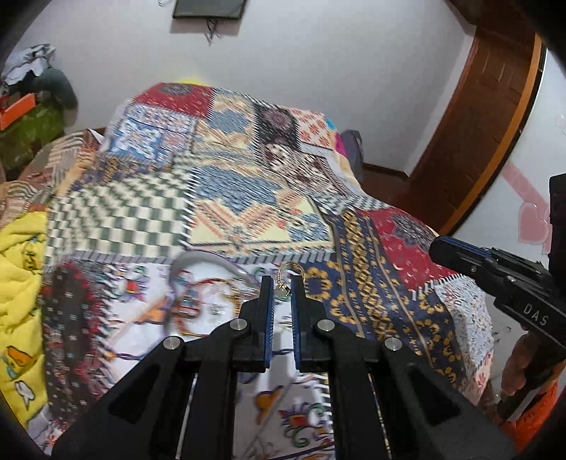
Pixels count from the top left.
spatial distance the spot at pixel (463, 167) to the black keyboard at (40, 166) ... no black keyboard in view
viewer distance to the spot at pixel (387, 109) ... 56.4 in
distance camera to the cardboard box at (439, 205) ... can't see any cardboard box
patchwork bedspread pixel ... (226, 198)
